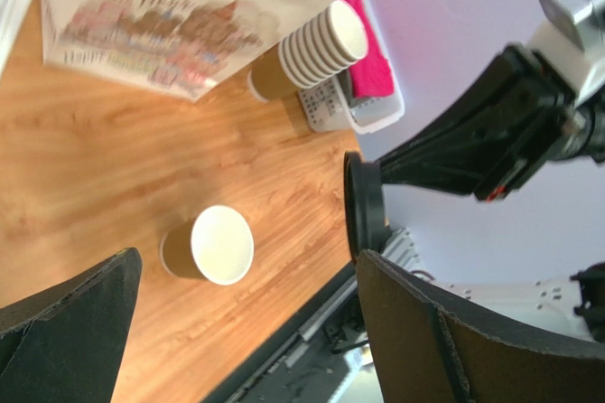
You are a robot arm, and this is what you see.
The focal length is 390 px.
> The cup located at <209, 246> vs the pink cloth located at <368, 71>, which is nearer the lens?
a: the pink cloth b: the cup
b
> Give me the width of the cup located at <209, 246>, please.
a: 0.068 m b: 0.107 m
b
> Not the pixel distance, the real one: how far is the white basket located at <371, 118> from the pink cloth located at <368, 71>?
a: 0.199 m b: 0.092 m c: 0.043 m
b
